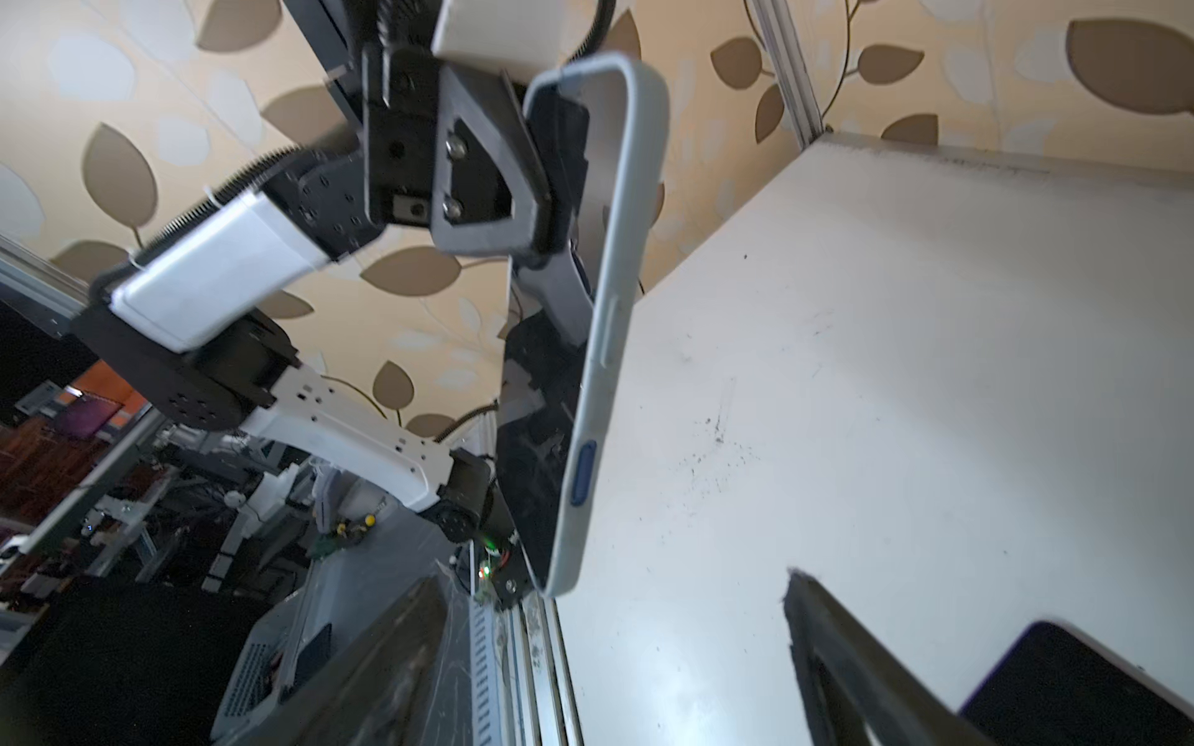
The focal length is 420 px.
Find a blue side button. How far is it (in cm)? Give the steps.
Position in the image: (582, 483)
Opposite edges: (578, 506), (590, 440)
Span in pixels = sqrt((590 - 578)^2 + (506 - 440)^2) = 67 px
True span ≈ 2.4 cm
Depth = focal length * true span / span in pixels = 420 * 2.4 / 67 = 15.0 cm
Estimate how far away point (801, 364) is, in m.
0.487
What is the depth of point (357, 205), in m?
0.269
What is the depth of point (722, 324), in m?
0.605
